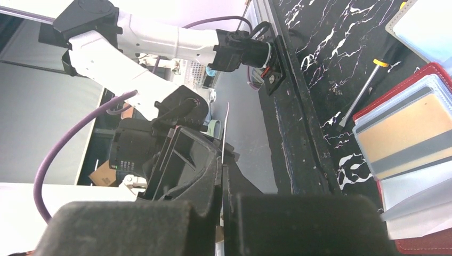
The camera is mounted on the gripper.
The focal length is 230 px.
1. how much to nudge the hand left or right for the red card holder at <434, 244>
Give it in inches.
It comes to 7.2 in right.
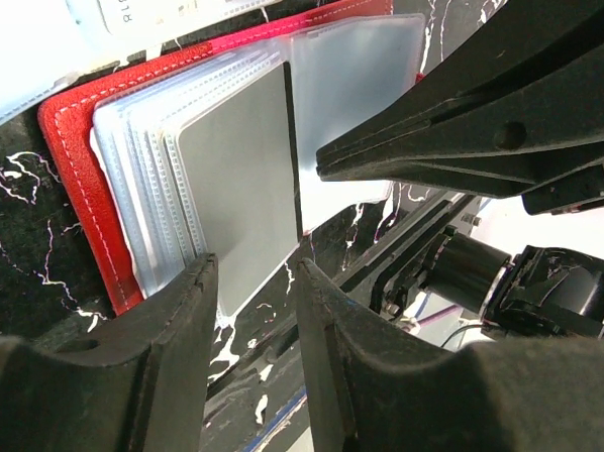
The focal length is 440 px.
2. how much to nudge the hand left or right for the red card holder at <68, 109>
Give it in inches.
It comes to 1.8 in left.
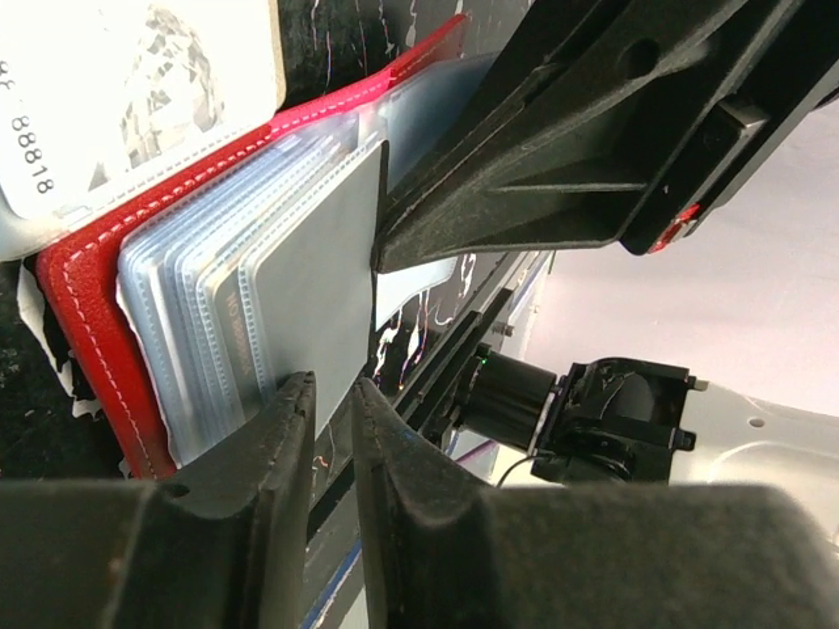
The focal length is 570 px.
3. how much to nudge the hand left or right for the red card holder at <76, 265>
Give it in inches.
It comes to 1.6 in left.
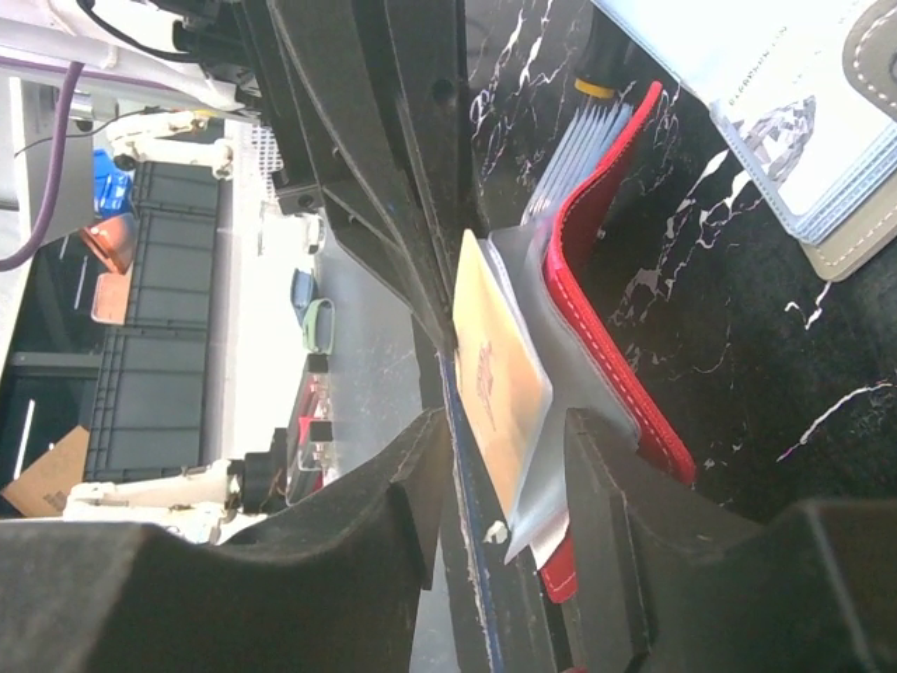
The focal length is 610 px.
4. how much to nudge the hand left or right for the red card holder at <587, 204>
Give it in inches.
It comes to 1.2 in right.
